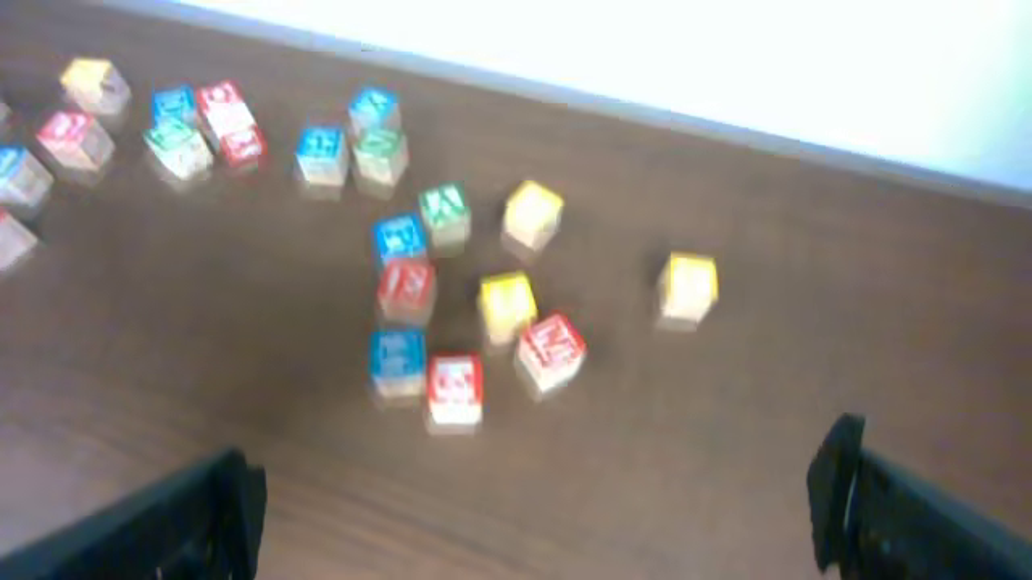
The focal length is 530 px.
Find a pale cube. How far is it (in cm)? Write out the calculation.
Position in the image: (457, 371)
Endpoints: (428, 393), (482, 393)
Size in pixels = 482 - 428 = 54 px
True size ≈ 3.2 cm
Distance from the camera = focal length * true size / size in pixels = 530 * 3.2 / 54 = 31.4 cm
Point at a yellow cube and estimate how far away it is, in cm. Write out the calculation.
Position in the image: (507, 303)
Endpoints: (500, 276), (515, 337)
Size in pixels = sqrt((515 - 500)^2 + (337 - 276)^2) = 63 px
True size ≈ 4.1 cm
Distance from the camera = focal length * true size / size in pixels = 530 * 4.1 / 63 = 34.5 cm
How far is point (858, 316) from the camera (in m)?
0.38
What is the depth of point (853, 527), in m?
0.08
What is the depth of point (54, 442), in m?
0.30
